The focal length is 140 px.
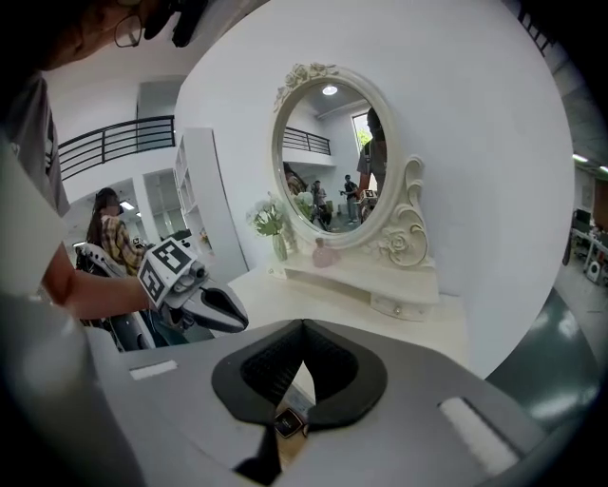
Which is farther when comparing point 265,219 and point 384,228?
point 265,219

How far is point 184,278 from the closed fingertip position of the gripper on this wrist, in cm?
20.1

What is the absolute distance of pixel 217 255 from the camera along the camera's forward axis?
1.169 metres

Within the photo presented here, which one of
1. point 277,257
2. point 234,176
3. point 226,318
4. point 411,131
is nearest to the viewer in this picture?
point 226,318

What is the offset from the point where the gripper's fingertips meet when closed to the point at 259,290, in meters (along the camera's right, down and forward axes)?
(-0.218, 0.168, 0.571)

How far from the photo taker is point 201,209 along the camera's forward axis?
102.8 cm

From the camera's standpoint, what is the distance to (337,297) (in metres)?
0.537

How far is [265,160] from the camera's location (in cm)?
67.6

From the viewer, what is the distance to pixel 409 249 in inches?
15.72

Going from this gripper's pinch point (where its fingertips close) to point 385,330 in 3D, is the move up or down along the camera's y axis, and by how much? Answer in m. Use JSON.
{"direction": "down", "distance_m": 0.191}

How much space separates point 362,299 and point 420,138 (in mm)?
560

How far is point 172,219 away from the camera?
135.18 inches

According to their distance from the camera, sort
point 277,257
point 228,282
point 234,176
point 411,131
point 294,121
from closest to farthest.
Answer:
point 411,131 → point 294,121 → point 277,257 → point 234,176 → point 228,282

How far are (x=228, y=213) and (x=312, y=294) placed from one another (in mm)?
1084

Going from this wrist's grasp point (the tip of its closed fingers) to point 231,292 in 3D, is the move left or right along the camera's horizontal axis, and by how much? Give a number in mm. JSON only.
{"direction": "left", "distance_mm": 127}

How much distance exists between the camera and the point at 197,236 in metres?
1.499

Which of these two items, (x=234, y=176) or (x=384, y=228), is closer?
(x=384, y=228)

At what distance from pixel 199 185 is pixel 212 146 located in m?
0.368

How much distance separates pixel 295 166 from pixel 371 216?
39.8cm

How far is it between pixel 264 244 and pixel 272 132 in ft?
2.294

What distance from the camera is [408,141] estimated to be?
12.19 inches

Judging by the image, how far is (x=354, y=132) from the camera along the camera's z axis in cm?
38.8

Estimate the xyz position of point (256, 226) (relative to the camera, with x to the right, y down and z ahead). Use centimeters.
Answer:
(-22.2, -8.6, 62.4)

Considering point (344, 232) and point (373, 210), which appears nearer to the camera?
point (373, 210)

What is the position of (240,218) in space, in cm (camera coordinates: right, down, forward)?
(-52.7, -22.7, 110.5)

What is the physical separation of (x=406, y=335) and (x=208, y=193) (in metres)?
1.494

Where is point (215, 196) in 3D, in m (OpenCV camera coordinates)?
(-0.782, -0.431, 1.093)
